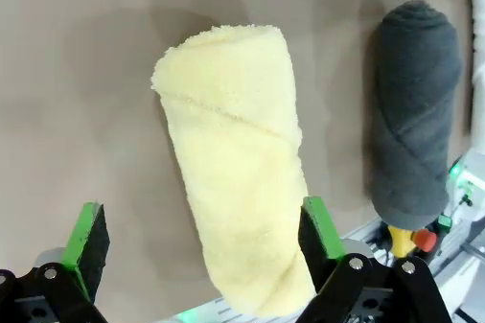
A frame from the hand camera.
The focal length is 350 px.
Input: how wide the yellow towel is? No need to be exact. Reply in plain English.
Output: It's about 72 mm across.
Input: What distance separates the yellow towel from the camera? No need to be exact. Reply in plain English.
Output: Around 186 mm.
